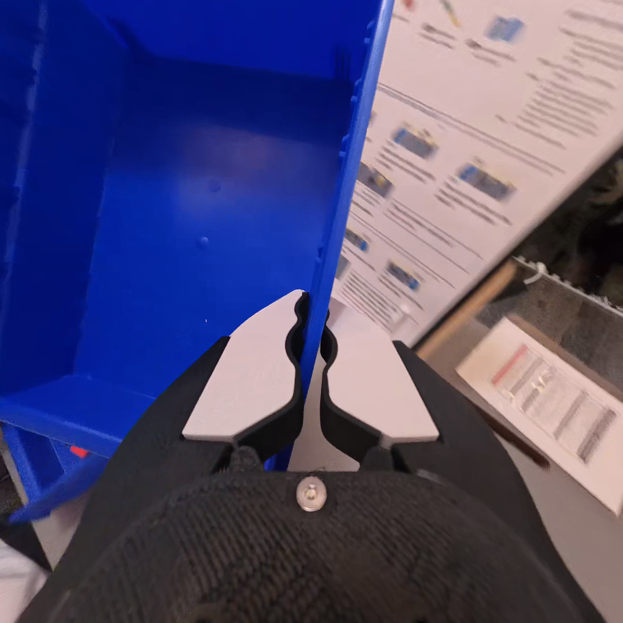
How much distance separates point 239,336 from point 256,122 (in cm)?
17.0

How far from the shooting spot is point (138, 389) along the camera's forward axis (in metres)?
0.206

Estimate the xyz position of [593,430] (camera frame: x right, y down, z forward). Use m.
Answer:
(0.478, 0.201, 0.442)

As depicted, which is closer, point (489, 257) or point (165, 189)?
point (165, 189)

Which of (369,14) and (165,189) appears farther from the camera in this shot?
(165,189)

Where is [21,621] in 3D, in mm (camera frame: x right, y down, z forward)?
(-44, 47, 39)

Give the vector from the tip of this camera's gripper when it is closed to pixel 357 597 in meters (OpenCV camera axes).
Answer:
(0.006, 0.050, -0.106)

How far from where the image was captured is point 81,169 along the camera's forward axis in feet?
0.616

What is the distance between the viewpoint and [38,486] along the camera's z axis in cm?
35.9

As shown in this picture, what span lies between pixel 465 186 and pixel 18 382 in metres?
0.419

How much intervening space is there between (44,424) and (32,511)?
228 millimetres

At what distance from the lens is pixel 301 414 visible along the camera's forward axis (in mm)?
80

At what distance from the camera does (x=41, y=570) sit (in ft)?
1.194

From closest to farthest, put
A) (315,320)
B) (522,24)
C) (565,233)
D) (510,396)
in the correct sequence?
(315,320) < (522,24) < (510,396) < (565,233)

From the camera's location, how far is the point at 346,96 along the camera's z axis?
0.584 ft

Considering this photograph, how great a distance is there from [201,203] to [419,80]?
26.5 centimetres

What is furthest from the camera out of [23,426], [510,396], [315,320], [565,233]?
[565,233]

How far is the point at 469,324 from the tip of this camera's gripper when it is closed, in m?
0.513

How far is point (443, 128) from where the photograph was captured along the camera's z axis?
272mm

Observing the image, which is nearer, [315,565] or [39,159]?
[315,565]

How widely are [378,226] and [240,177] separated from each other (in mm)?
212

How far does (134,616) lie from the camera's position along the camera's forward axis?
0.121 feet

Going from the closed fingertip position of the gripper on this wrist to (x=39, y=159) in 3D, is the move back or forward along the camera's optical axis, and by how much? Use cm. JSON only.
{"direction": "forward", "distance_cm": 2.2}

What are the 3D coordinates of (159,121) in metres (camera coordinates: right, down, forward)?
(-0.113, -0.142, 0.195)

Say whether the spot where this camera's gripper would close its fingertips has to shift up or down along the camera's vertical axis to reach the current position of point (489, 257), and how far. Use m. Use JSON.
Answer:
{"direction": "up", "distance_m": 0.051}

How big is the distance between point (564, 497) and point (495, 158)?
0.500m

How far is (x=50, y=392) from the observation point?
189 millimetres
